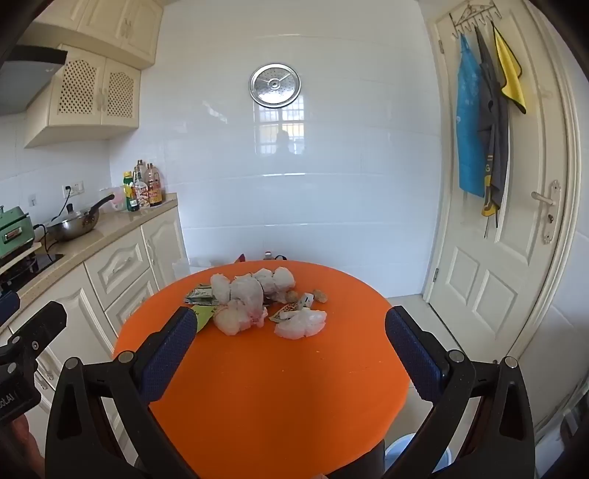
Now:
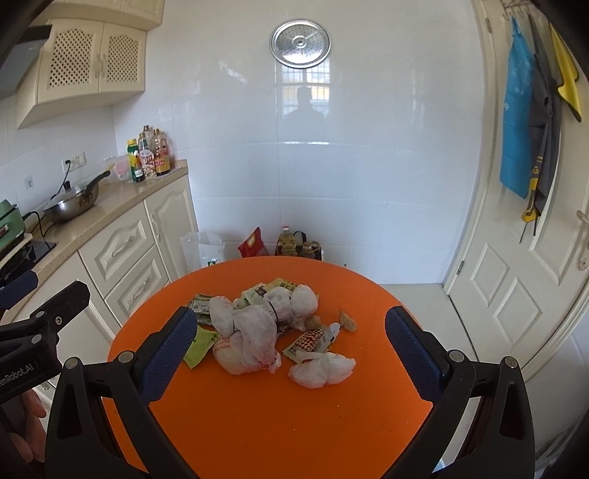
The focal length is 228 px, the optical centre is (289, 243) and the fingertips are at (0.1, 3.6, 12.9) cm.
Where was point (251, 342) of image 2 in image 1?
[244, 303]
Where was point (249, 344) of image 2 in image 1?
[243, 304]
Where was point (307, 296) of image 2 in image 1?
[286, 274]
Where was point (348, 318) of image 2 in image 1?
[320, 292]
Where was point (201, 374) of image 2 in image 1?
[203, 338]
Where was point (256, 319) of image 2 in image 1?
[247, 285]
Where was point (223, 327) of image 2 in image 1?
[222, 296]
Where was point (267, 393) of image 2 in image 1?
[259, 346]
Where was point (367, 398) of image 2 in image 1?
[342, 344]
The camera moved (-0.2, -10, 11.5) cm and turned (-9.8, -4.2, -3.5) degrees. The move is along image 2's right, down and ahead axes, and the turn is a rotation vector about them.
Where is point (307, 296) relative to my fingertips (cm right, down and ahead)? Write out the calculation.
Match in image 1: (286, 274)
Lens distortion: small
Without the rotation = (286, 274) rotated by (9.8, 4.2, 3.5) degrees = (302, 235)
Disparity in y = 235 - 296 = -61 px
Pixels from centre = 235 - 243 = -8 px
Depth = (focal length * move down - pixels from centre * move ahead) / disparity = (228 * (-10) - (-8) * 11.5) / (-61) = (-2280 - (-92)) / (-61) = -2188 / (-61) = 35.9 cm
Right of the camera ≈ 2.9 cm
Down from the camera ≈ 8.5 cm
From the fingertips = (right, down, depth) - fingertips = (2.9, 8.5, 35.9) - (0.1, 3.6, 12.9) = (2.8, 4.9, 23.0) cm
Between the fingers? no
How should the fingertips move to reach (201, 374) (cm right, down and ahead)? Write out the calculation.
Match in image 1: (203, 338)
Lens distortion: too large to triangulate
Depth ≈ 28.6 cm
Right of the camera ≈ -13.3 cm
Down from the camera ≈ 19.8 cm
From the fingertips = (right, down, depth) - fingertips = (-13.3, 19.8, 28.6) - (0.1, 3.6, 12.9) = (-13.4, 16.2, 15.7) cm
Between the fingers? no
